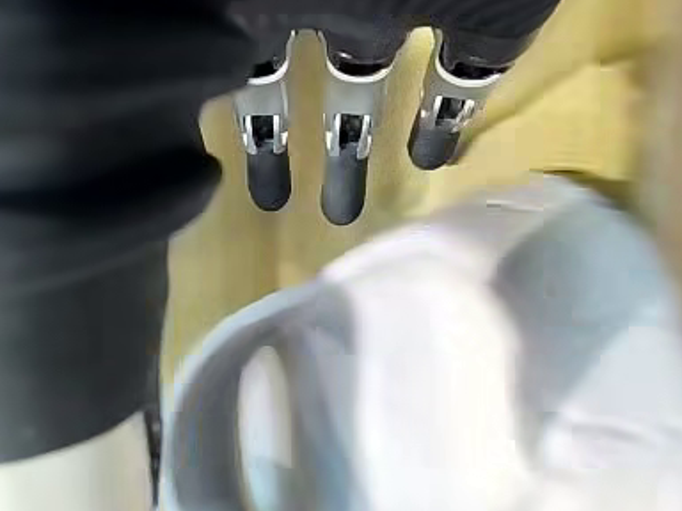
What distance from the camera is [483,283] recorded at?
0.393ft

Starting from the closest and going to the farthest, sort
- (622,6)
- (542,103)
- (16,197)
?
(16,197) → (622,6) → (542,103)

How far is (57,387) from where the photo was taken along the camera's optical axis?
0.05 m

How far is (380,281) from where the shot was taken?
0.14 m

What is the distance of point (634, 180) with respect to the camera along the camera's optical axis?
0.336 feet

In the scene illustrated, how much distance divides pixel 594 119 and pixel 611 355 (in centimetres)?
4.6

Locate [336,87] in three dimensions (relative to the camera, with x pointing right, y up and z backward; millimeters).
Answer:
(-1, 37, -117)

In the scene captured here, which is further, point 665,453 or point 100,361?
point 665,453

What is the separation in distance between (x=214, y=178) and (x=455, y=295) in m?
0.08

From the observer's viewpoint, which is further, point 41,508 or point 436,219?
point 436,219

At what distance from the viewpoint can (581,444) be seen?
109 mm

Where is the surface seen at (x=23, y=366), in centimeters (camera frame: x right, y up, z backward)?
(-2.8, -1.0, -4.6)

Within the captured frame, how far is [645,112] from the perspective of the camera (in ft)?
0.32

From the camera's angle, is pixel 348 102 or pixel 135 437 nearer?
pixel 135 437

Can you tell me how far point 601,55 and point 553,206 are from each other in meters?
0.03

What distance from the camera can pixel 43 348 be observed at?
47 millimetres

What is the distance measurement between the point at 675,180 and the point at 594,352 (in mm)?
35

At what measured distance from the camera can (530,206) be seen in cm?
11.3

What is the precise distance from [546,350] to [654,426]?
0.02 m

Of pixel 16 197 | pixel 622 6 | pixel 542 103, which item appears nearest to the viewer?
pixel 16 197

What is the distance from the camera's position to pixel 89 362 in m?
0.05

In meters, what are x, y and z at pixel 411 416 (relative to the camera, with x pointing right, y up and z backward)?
(0.018, -0.041, -0.142)

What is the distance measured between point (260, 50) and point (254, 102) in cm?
5.3
